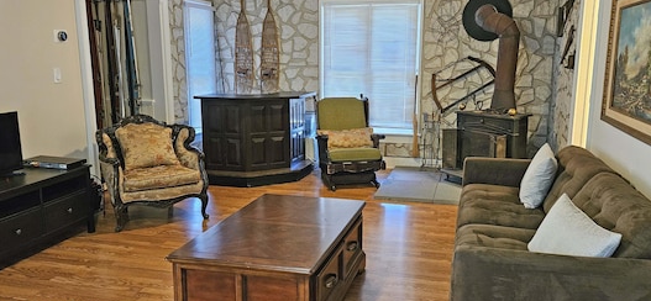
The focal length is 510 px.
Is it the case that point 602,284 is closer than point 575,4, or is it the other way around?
point 602,284

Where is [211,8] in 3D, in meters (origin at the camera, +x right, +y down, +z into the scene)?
(-1.42, -1.79, 6.40)

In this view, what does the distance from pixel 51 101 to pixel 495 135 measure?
4.04 m

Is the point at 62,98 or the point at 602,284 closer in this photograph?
the point at 602,284

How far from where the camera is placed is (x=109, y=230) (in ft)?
13.3

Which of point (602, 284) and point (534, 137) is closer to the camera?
point (602, 284)

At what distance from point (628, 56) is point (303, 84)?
416 centimetres

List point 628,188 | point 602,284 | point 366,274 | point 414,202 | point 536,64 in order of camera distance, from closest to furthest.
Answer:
point 602,284
point 628,188
point 366,274
point 414,202
point 536,64

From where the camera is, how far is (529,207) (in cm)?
309

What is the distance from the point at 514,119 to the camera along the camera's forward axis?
4.85m

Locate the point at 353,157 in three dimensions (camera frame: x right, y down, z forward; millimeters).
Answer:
(288, 68, 5149)

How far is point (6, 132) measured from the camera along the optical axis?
359cm

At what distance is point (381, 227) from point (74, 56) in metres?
3.02

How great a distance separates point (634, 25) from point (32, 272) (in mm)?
3825

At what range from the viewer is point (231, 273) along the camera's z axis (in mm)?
2305

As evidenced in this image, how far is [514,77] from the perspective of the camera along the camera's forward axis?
524 centimetres

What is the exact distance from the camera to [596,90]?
11.4 ft

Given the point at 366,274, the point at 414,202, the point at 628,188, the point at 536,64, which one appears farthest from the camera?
the point at 536,64

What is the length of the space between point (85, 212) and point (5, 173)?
611mm

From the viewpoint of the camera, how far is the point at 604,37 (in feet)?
11.0

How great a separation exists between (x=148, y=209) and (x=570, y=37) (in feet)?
13.4

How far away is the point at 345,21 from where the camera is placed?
6154mm

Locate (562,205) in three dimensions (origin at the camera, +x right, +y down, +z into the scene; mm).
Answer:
(1058, 245, 2258)
